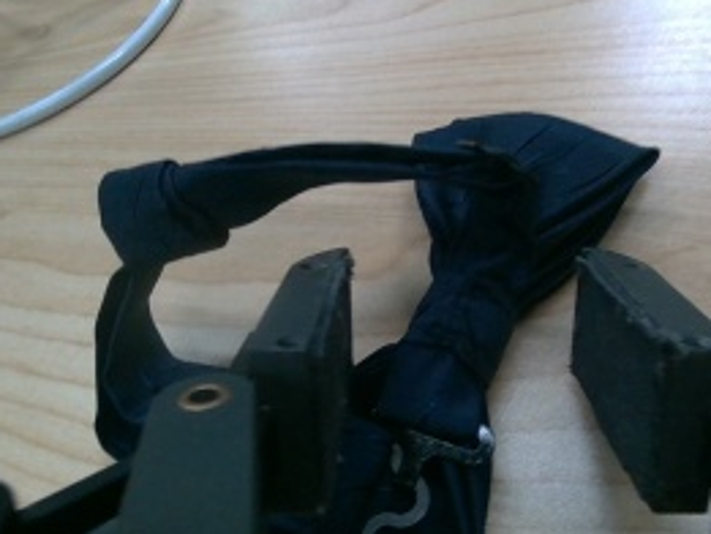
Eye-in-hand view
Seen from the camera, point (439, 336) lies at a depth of 0.10 m.
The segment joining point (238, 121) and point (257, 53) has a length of 0.03 m.
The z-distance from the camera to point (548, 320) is 0.10 m.
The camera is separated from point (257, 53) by 0.20 m.
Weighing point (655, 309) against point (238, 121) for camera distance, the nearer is point (655, 309).
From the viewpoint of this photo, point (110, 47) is 0.23 m away.
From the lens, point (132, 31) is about 0.23 m away.
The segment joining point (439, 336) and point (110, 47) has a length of 0.20 m.
